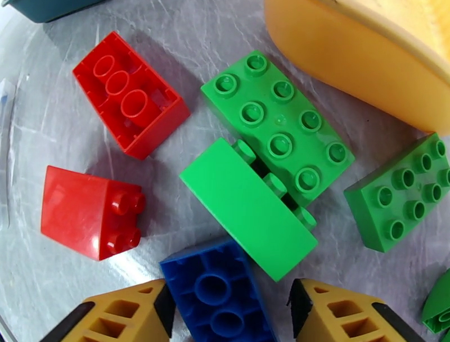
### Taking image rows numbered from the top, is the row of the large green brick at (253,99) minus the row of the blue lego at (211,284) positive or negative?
negative

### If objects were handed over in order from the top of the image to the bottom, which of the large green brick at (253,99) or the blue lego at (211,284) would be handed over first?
the large green brick

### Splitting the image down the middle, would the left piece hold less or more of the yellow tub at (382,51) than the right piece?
less

